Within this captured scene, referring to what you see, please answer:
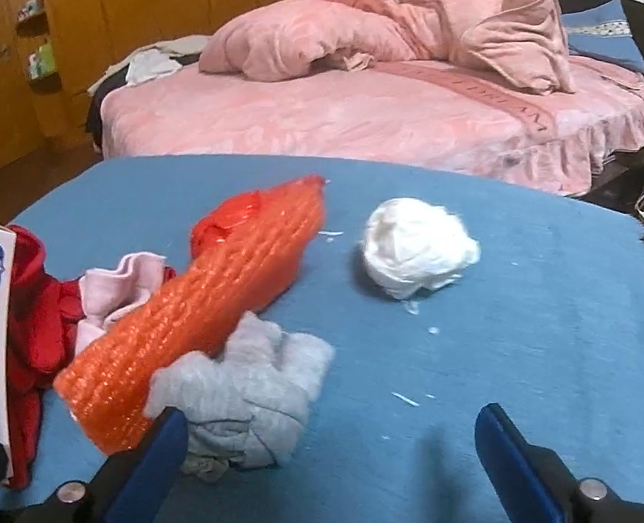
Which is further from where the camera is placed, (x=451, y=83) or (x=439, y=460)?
(x=451, y=83)

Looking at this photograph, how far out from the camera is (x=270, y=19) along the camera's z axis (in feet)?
2.601

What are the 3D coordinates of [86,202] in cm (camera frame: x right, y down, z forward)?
(-23.4, -6.4, 34.3)

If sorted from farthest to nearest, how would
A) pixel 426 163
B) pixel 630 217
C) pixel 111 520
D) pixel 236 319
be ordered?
pixel 426 163, pixel 630 217, pixel 236 319, pixel 111 520

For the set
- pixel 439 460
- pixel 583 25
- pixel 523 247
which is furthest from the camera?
pixel 583 25

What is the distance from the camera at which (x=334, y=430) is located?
143 mm

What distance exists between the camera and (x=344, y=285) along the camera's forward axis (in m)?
0.210

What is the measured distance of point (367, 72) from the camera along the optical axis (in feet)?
2.839

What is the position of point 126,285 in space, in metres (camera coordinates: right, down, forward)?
(-0.085, 0.009, 0.157)

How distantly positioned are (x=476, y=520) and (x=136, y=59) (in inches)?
65.11

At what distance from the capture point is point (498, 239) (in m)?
0.232

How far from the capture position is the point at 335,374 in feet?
0.538

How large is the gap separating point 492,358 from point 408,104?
0.593 meters

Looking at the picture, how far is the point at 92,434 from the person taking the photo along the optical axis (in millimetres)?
103

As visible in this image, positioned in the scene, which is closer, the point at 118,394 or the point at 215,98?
the point at 118,394

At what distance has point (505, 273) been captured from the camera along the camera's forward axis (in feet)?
0.681

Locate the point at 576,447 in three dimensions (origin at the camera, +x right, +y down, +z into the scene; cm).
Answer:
(10.2, 7.2, 12.1)

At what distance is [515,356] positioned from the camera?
0.531 feet

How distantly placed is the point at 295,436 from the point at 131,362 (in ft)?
0.204

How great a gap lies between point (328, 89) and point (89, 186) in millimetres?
515

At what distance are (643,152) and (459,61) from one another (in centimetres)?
75.6

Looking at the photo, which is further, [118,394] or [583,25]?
[583,25]

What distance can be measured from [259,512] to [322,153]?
1.442 feet
